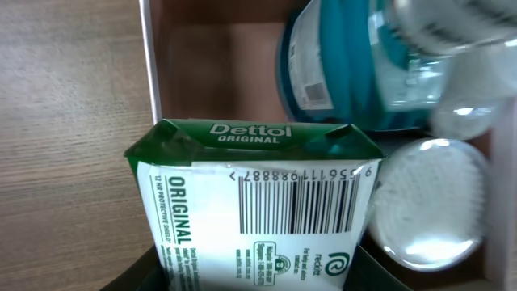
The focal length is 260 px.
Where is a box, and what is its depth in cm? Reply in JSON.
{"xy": [254, 211], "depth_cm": 5.7}
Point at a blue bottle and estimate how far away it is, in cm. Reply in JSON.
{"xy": [347, 73], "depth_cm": 11.2}
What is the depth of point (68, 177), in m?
0.198
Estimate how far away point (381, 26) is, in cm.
9.5
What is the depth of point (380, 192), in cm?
14.5
